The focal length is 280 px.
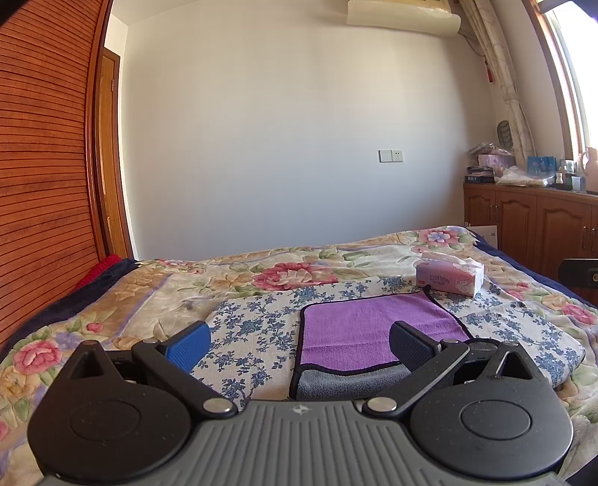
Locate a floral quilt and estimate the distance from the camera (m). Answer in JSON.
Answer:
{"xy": [292, 269], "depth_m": 0.932}

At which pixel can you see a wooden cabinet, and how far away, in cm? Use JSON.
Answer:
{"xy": [530, 224], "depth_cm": 112.2}

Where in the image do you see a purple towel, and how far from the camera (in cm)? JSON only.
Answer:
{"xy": [373, 329], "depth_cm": 46.3}

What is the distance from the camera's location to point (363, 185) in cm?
178.5

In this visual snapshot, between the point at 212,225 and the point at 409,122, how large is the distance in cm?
153.8

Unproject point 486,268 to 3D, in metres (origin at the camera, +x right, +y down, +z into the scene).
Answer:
(0.568, 0.030, 0.720)

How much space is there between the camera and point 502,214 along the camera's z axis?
1.363 m

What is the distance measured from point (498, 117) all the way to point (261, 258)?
82.93 inches

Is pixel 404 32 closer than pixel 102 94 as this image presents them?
No

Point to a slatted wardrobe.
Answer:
[45,168]

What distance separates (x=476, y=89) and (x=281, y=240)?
197.1 centimetres

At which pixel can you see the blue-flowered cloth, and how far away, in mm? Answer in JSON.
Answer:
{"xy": [258, 325], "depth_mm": 538}

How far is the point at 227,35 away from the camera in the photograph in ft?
4.748

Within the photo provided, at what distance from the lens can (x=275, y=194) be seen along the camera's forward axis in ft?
5.870

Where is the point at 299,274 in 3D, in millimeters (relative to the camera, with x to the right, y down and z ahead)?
(-6, 49, 894)

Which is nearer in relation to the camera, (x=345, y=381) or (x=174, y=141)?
(x=345, y=381)

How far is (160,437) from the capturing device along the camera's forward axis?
0.045 m

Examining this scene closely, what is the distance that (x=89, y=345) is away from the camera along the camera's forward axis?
7.7cm

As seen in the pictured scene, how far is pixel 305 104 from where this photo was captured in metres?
1.626

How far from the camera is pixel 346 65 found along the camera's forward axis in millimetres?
1550

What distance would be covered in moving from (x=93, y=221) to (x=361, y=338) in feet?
3.167

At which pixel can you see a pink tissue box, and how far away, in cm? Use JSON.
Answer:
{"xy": [450, 279], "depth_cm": 56.0}

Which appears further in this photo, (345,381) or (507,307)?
(507,307)
